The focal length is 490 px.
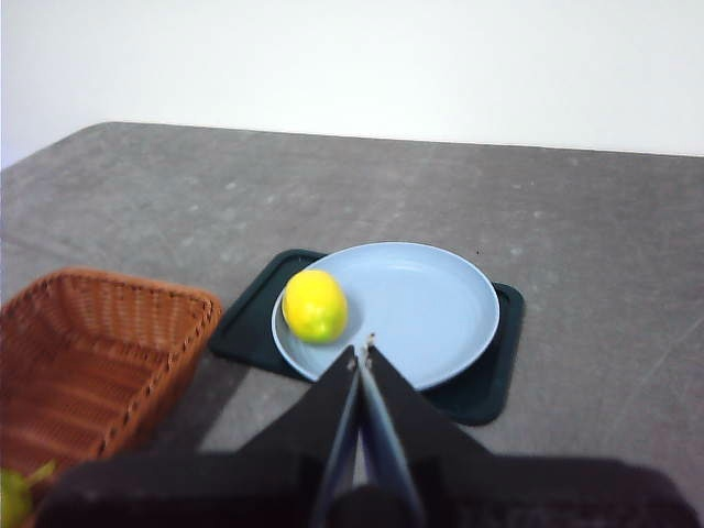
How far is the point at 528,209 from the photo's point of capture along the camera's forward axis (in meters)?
0.606

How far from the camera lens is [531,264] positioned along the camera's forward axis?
519 millimetres

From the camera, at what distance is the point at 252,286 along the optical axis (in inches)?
20.28

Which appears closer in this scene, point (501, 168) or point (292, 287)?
point (292, 287)

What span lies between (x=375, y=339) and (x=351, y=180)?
0.324 metres

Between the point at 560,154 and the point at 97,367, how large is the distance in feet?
2.092

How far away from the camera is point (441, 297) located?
0.467 meters

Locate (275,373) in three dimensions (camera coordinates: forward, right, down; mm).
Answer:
(427, -73, 96)

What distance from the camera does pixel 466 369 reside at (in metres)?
0.407

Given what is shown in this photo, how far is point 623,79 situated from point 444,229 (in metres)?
0.323

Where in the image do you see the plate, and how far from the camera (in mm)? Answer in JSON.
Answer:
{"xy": [428, 301], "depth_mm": 467}

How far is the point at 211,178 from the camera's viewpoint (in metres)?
0.747

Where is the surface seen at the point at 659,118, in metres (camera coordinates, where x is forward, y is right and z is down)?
(0.665, 0.399, -0.193)

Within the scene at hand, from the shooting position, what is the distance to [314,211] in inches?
25.31

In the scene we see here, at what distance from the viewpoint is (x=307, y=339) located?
417mm

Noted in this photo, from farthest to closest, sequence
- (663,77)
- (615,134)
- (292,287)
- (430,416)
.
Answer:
(615,134) > (663,77) > (292,287) > (430,416)

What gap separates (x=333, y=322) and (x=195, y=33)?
646 mm

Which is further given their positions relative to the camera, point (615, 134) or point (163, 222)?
point (615, 134)
